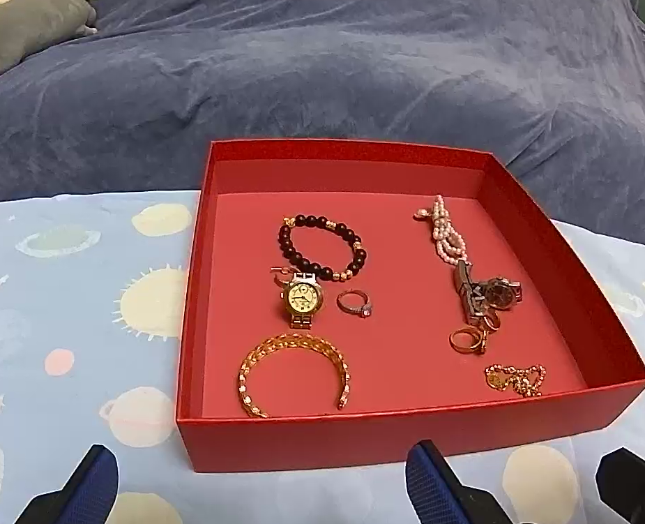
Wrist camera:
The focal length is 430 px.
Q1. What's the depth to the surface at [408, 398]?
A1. Approximately 217 mm.

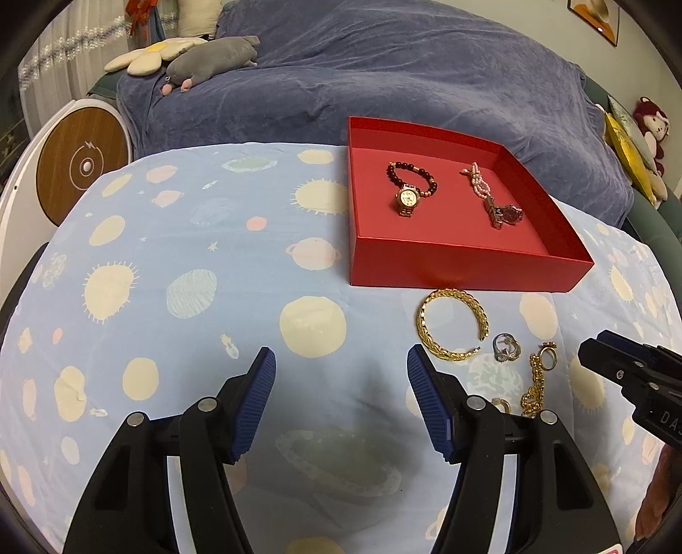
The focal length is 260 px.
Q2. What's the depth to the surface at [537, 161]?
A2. Approximately 635 mm.

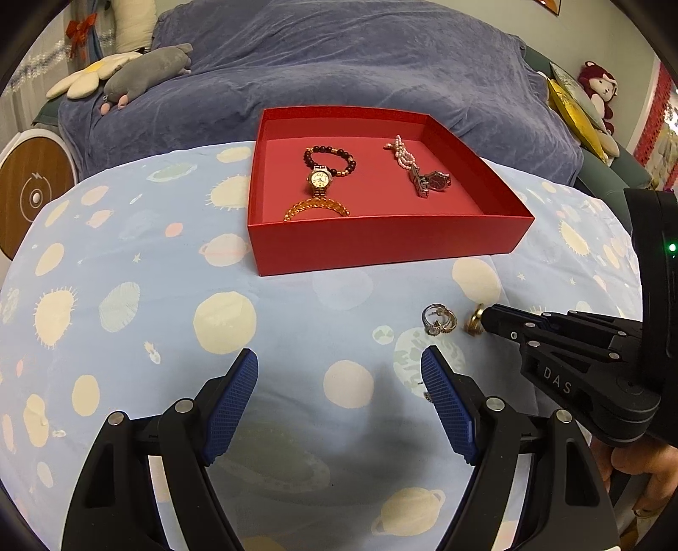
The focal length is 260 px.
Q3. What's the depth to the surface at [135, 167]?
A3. Approximately 277 mm.

